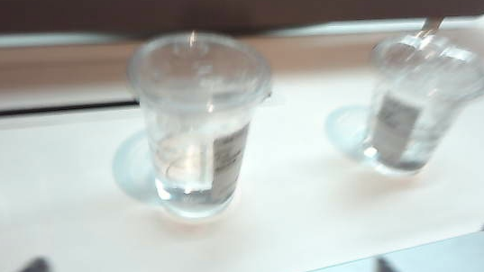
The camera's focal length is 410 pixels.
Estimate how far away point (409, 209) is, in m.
0.354
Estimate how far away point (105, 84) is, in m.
0.464
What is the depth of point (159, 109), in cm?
24.6
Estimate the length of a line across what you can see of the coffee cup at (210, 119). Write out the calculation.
Physical span ≈ 12.9 cm
Opposite edges: (189, 33), (230, 196)
Apparent span = √((230 - 189)² + (196 - 33)²) = 168 px
